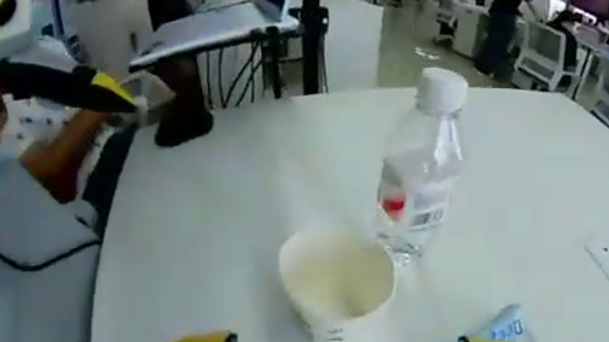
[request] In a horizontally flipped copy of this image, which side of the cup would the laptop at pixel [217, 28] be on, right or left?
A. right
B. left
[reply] A.
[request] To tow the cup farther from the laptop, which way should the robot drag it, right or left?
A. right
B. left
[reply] A.
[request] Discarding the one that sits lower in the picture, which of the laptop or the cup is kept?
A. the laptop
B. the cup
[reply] A.
